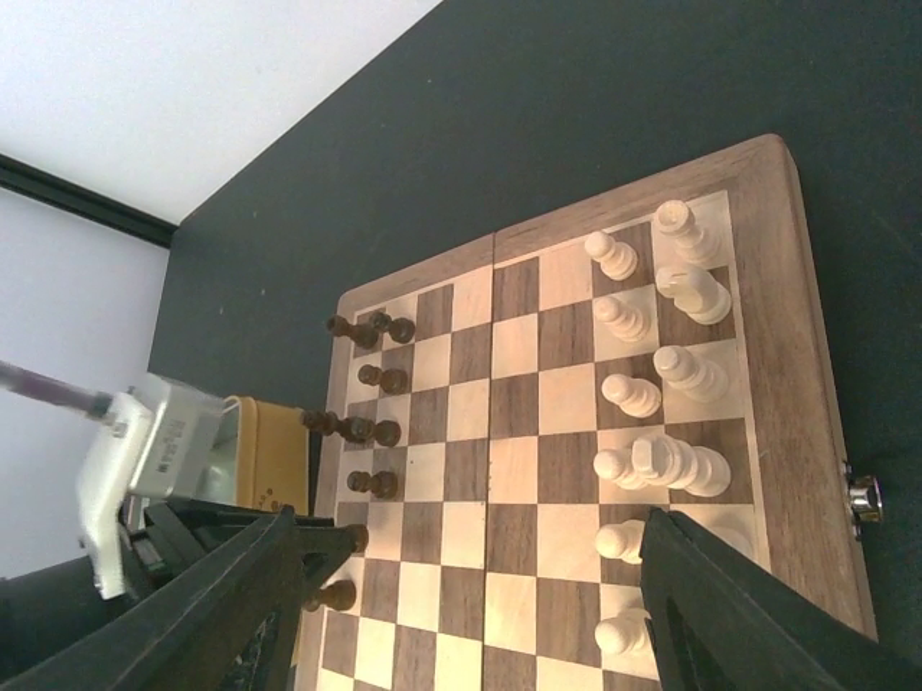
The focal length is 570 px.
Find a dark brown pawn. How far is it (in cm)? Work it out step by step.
Location: (382, 482)
Endpoints: (347, 485), (396, 485)
Span in the image = 396 − 347 = 49 px
Physical span ≈ 2.8 cm
Depth = focal length × physical span ÷ span in the image = 570 × 2.8 ÷ 49 = 32.6 cm
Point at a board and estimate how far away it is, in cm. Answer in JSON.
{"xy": [484, 583], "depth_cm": 25.9}
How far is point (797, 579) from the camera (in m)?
0.180
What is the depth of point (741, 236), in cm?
22.2
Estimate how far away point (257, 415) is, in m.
0.398
